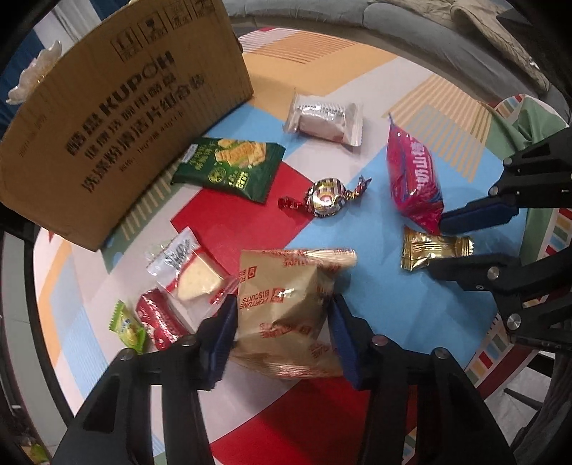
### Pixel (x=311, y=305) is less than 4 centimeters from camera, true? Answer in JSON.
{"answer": false}

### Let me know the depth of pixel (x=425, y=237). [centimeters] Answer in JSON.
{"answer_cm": 12.1}

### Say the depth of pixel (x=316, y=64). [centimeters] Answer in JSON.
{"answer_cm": 21.0}

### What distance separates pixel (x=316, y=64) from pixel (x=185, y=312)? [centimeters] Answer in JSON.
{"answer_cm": 30.7}

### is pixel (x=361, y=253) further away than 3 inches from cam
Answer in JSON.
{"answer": true}

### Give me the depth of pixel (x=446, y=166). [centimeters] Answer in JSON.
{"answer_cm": 14.1}

